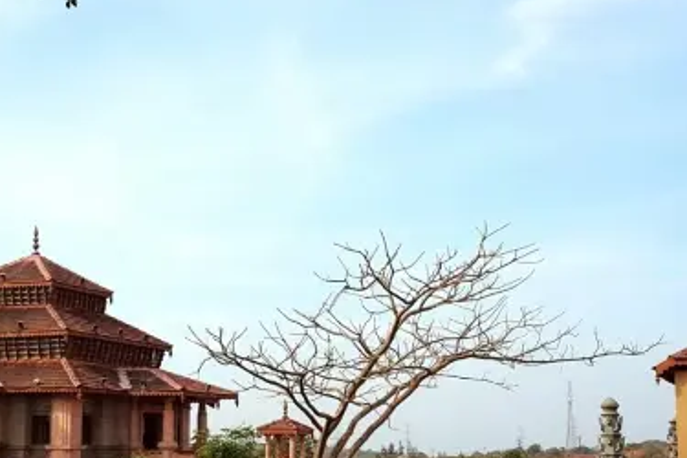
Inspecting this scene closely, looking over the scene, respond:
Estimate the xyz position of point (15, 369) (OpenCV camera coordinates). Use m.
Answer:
(-9.68, 4.14, 39.16)

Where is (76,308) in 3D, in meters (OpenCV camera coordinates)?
(-8.49, 2.53, 42.23)

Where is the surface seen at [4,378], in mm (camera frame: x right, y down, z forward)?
(-9882, 4351, 38642)

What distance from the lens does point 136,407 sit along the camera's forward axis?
40004mm

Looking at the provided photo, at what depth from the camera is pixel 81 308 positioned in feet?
140

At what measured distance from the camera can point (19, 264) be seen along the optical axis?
4227cm

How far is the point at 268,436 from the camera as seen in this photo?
45.3 meters

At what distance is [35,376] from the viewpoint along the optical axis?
38.3 metres

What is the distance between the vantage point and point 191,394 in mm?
40277

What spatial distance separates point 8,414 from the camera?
38.2 metres

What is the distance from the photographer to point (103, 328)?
1651 inches

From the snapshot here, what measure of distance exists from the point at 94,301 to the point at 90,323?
1.90 metres

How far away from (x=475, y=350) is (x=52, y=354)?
25309 millimetres

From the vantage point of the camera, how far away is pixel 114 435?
3933 centimetres
